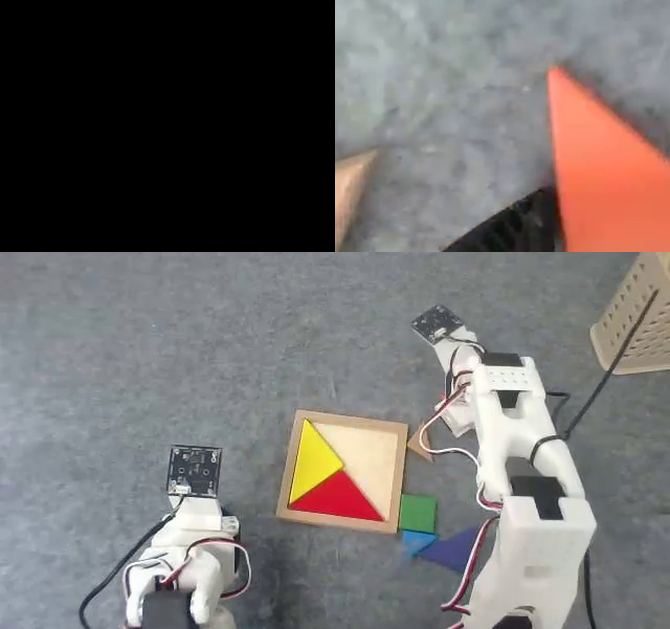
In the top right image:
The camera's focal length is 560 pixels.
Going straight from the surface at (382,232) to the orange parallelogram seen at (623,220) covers 5.1 cm.
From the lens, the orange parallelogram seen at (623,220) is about 11.4 cm away.
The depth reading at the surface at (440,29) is 11.2 cm.
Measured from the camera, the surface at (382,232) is 12.4 cm away.
